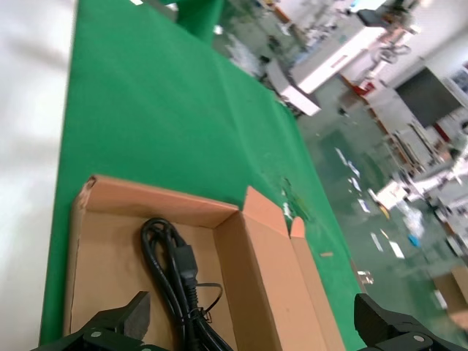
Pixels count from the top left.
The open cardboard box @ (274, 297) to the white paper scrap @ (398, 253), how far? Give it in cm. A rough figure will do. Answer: 350 centimeters
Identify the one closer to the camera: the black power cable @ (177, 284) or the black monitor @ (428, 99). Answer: It looks like the black power cable is nearer.
